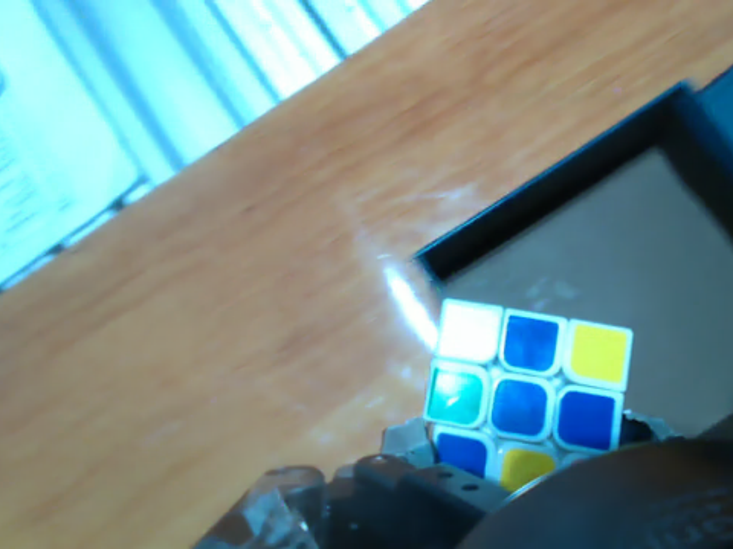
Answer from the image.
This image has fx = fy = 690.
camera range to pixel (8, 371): 40.8 cm
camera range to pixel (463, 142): 38.4 cm
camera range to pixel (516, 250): 36.9 cm
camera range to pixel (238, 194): 40.1 cm
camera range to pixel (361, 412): 37.2 cm
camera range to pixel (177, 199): 40.7 cm
